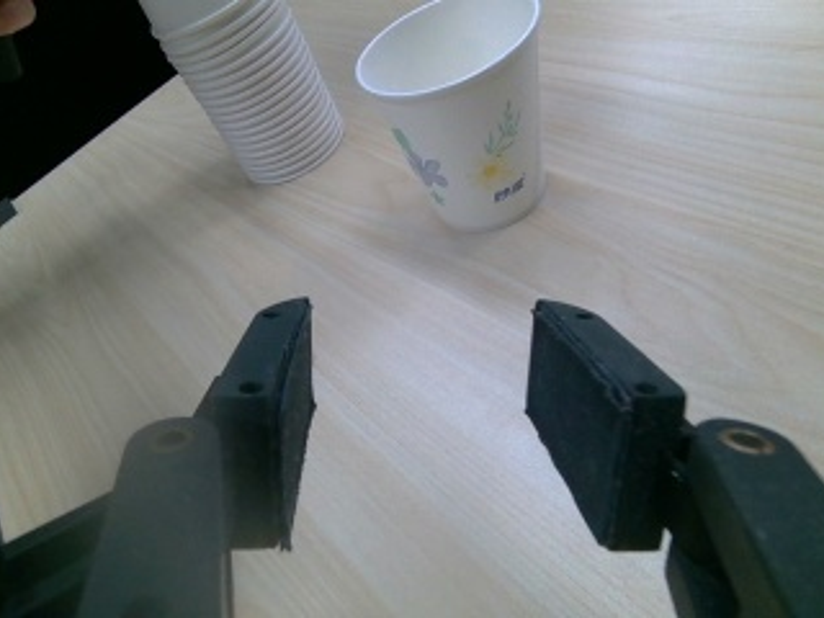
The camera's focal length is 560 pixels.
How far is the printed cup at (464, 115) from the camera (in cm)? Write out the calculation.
Real span ≈ 6.0 cm
Edges: (384, 115), (539, 115)
Span in pixels = 539 − 384 = 155 px
Distance from the camera = focal length × real span / span in pixels = 560 × 6.0 / 155 = 21.7 cm
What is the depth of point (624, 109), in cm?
27.0
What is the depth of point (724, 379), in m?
0.17
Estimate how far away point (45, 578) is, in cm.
6.2
